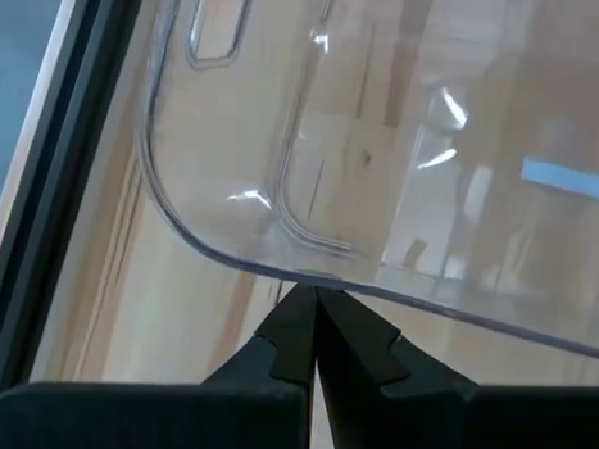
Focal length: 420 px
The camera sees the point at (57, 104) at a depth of 19.1 cm.
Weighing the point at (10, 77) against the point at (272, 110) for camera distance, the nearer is the point at (272, 110).
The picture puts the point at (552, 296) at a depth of 17.8 cm.
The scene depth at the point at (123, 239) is 19.7 cm.
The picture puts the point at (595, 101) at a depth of 18.3 cm.
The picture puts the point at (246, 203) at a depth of 19.3 cm.
